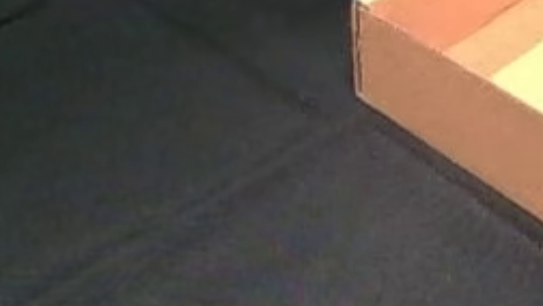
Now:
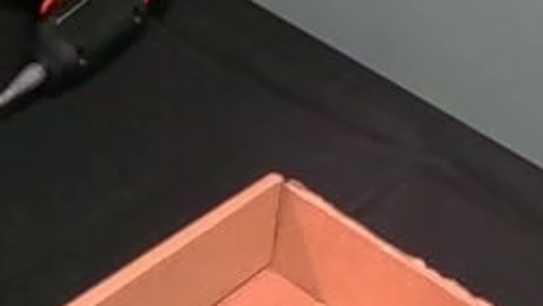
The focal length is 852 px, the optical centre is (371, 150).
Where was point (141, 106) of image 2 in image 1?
out of view
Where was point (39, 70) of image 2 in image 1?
out of view
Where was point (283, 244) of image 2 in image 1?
out of view
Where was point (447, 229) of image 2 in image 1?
out of view
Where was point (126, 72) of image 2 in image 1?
out of view
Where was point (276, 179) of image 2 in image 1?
out of view
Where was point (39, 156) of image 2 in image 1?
out of view
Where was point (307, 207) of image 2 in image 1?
out of view
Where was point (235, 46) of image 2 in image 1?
out of view
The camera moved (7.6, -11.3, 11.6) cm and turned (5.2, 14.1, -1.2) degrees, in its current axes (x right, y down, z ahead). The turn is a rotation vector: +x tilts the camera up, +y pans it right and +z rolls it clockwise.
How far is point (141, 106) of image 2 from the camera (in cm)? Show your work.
In image 1: out of view, so can't triangulate
Depth: about 35.9 cm
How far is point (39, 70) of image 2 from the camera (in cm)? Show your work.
In image 1: out of view, so can't triangulate
Depth: about 34.4 cm
